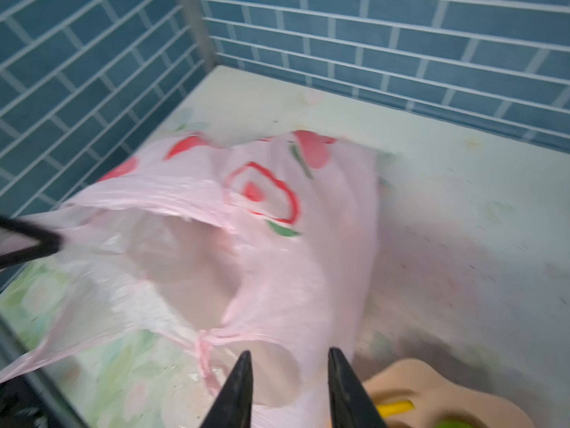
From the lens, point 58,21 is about 44.6 cm away.
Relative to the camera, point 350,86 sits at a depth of 57.2 cm.
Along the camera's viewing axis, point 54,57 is 45.6 cm out.
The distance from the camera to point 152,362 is 35.3 cm.
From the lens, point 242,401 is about 7.1 cm away.
